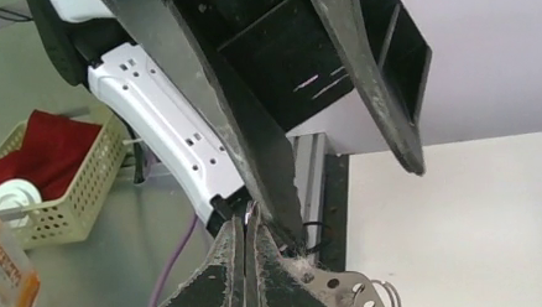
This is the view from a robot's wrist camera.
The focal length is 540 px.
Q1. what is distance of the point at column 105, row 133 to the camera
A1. The depth is 85.9 cm.

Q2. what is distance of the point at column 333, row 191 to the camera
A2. The depth is 72.4 cm.

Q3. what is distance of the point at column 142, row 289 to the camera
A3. The depth is 64.9 cm.

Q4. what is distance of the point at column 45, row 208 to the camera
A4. The depth is 72.1 cm.

